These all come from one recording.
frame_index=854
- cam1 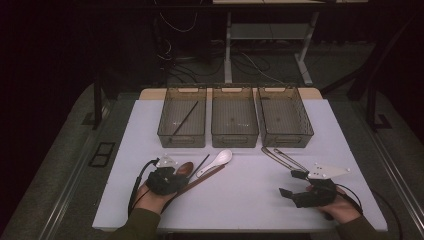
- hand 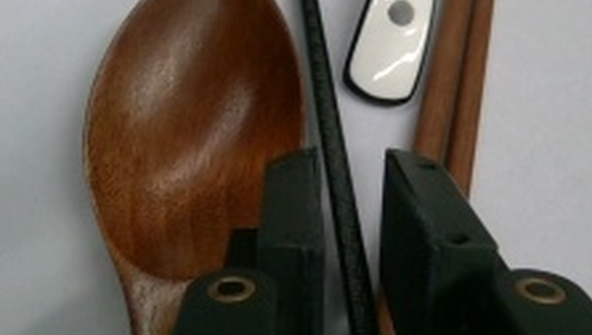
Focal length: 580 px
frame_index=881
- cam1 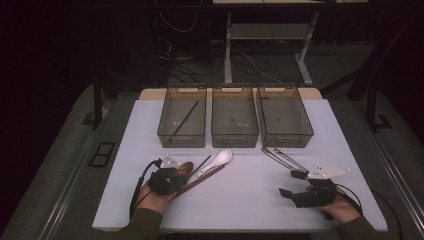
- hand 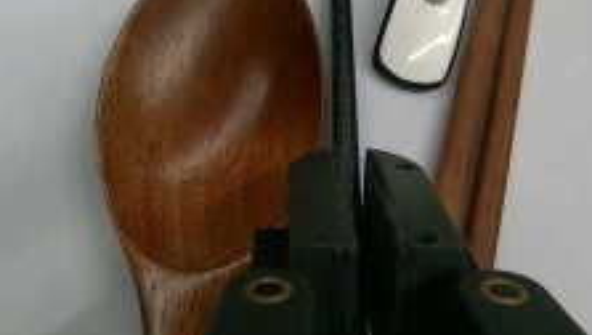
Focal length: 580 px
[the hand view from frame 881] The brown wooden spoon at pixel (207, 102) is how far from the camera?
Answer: approx. 108 millimeters
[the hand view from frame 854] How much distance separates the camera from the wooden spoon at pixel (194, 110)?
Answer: approx. 112 millimeters
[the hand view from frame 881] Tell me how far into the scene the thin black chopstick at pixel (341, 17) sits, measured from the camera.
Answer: approx. 127 millimeters
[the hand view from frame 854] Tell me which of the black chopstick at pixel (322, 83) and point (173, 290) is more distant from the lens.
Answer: the black chopstick at pixel (322, 83)
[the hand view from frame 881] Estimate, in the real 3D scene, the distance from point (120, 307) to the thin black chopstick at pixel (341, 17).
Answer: approx. 75 millimeters
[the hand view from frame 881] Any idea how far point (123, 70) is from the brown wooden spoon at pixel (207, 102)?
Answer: approx. 17 millimeters
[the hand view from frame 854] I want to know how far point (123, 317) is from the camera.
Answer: approx. 107 millimeters
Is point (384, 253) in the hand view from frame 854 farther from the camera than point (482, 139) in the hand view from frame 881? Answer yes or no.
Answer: no
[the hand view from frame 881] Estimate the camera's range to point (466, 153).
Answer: approx. 117 millimeters
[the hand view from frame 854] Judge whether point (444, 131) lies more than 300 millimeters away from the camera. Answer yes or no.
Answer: no
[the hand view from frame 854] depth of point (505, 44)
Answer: approx. 149 millimeters
